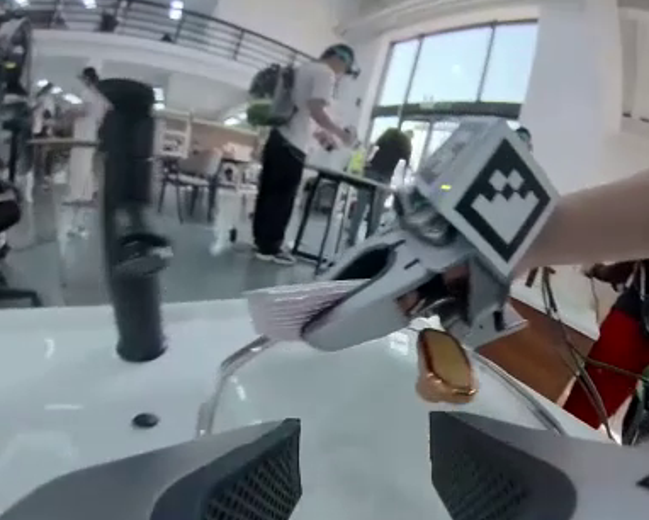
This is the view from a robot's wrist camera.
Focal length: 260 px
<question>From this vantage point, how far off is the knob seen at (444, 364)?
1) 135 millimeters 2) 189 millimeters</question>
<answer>1</answer>
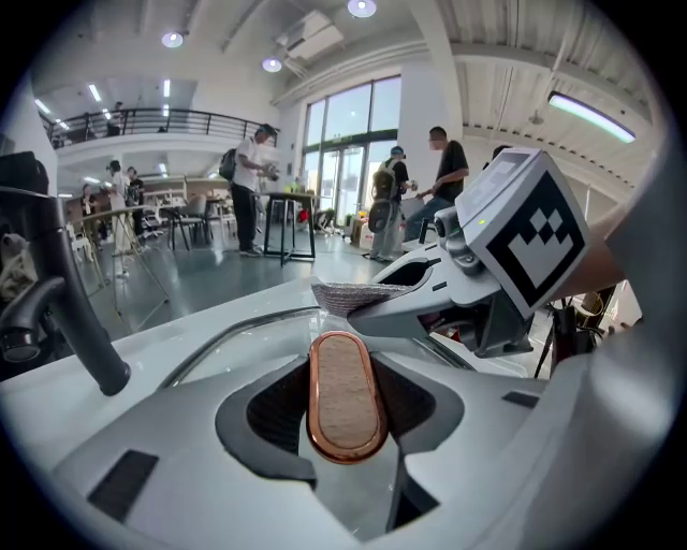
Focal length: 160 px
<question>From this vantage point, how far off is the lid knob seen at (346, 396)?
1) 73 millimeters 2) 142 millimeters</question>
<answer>1</answer>
